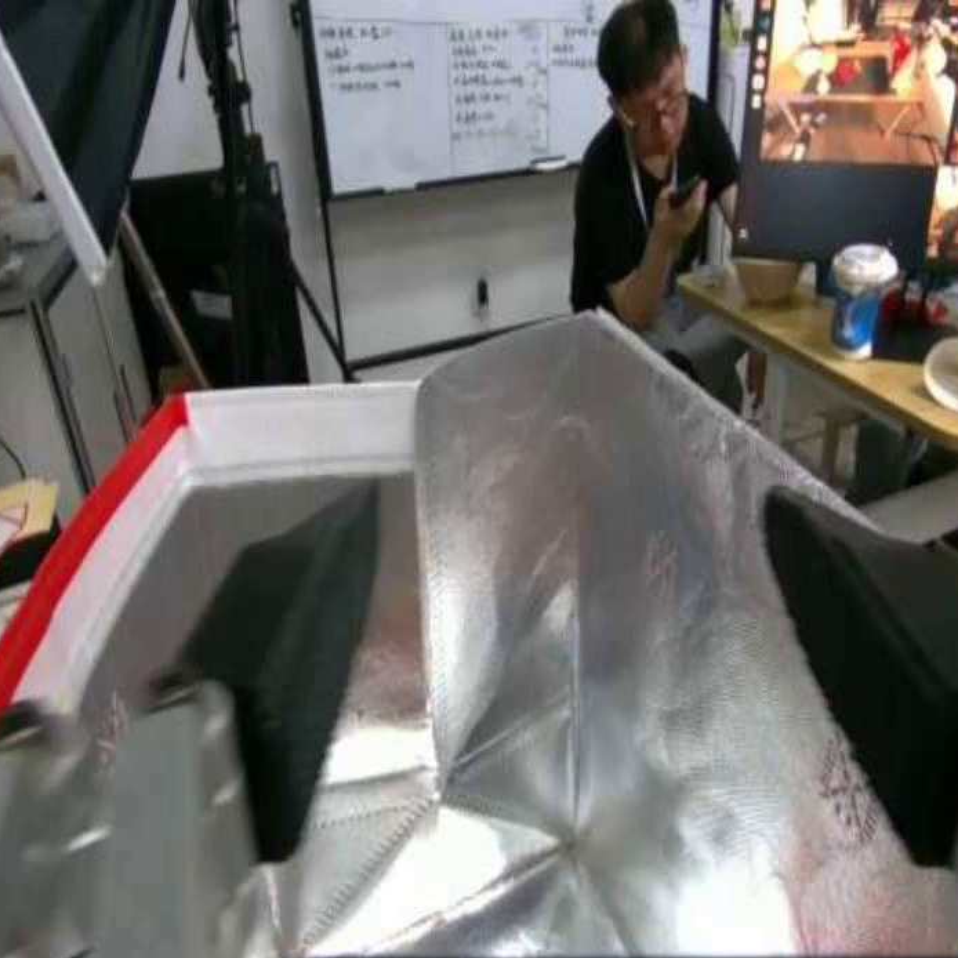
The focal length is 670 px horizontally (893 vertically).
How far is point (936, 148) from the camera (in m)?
1.01
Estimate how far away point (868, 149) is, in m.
1.02
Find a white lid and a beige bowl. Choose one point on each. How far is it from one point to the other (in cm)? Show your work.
White lid: pixel (860, 267), depth ~ 101.4 cm
Beige bowl: pixel (773, 285), depth ~ 131.7 cm
Offset across the image ~ 5.4 cm
Depth offset = 131.7 - 101.4 = 30.3 cm
Straight-line distance = sqrt(offset across the image**2 + depth offset**2) = sqrt(5.4**2 + 30.3**2) = 30.8 cm
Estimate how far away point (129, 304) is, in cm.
226.1
